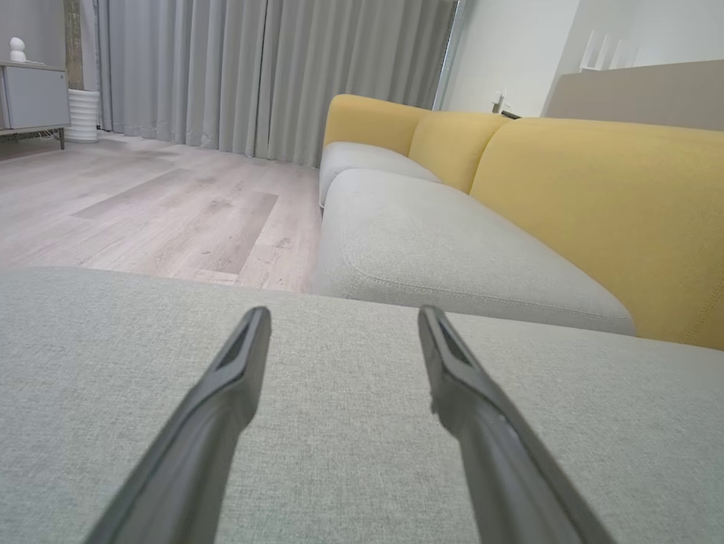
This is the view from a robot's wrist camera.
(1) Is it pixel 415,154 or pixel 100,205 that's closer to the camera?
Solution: Pixel 100,205.
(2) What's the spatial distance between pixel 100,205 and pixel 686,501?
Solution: ~6.3 ft.
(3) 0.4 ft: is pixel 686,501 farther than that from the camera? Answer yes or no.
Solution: Yes.
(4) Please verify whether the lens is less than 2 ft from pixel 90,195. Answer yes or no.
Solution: No.
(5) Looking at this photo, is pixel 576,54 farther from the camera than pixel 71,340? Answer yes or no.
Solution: Yes.
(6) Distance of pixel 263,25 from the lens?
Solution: ~10.0 ft.
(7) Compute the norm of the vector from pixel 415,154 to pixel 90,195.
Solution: ~6.1 ft.
